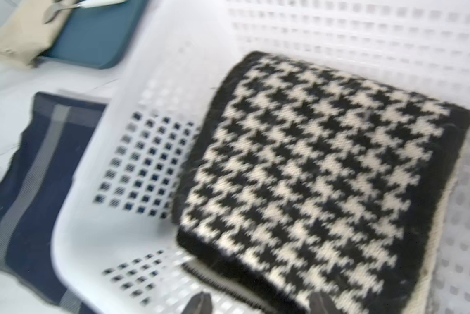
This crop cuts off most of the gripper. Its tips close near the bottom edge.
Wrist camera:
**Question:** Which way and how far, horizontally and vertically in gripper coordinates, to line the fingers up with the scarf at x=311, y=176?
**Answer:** 36 mm to the right and 26 mm down

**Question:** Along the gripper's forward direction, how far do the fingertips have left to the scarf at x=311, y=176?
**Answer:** Approximately 121 mm

